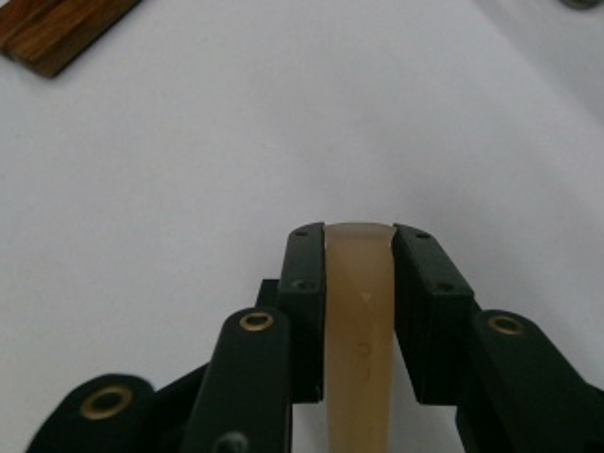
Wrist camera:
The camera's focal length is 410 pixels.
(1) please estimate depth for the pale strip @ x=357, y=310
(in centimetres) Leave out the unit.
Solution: 8.2
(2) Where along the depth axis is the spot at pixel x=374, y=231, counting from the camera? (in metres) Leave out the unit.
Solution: 0.095
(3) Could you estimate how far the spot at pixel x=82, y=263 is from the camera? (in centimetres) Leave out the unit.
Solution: 12.9
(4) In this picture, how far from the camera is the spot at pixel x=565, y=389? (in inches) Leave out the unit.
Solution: 2.0
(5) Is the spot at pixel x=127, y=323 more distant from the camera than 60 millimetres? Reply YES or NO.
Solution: YES
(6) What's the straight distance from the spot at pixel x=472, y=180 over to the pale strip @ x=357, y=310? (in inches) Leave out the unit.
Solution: 2.9
